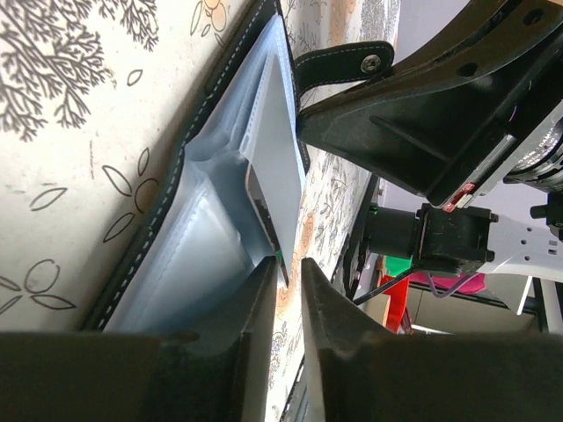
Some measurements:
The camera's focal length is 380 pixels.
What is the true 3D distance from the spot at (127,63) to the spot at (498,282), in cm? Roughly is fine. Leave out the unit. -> 131
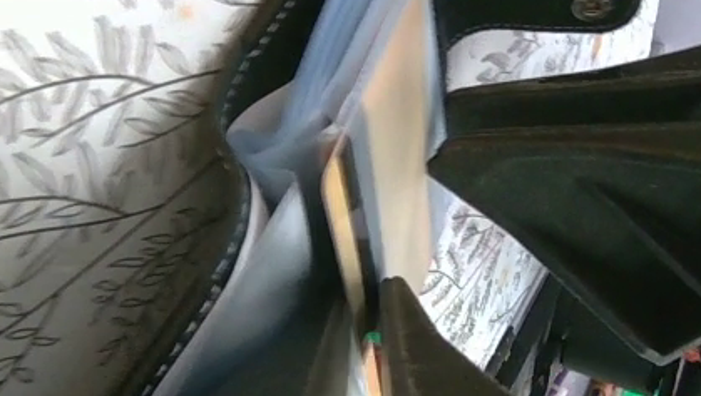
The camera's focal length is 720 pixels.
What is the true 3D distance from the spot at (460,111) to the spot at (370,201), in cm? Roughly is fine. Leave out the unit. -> 6
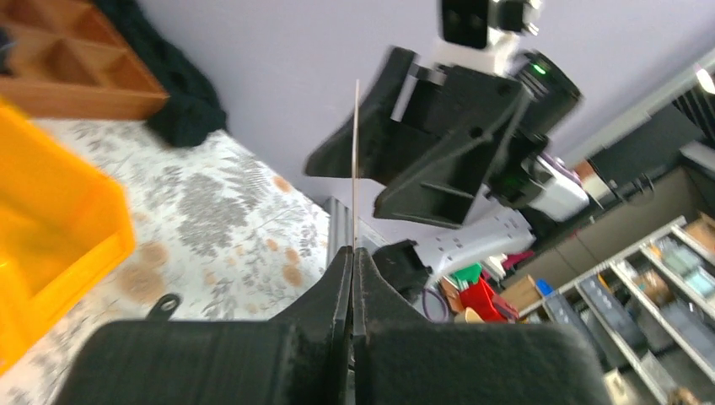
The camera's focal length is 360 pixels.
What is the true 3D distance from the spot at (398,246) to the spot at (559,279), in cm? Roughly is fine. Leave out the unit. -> 487
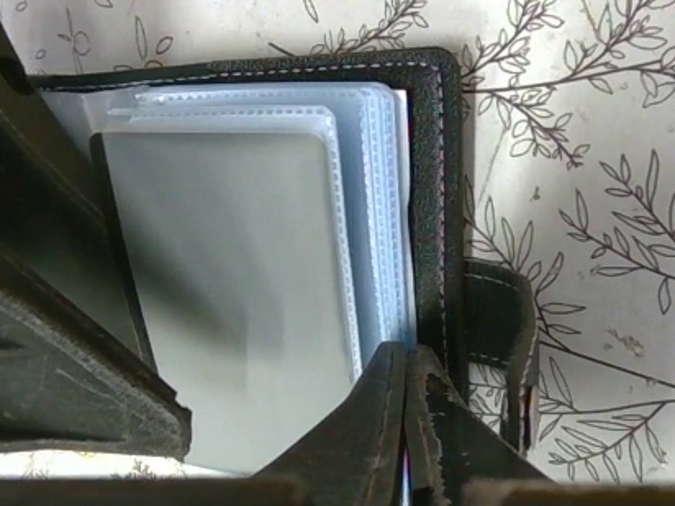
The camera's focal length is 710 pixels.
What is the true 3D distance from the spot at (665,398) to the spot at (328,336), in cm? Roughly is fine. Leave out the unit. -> 7
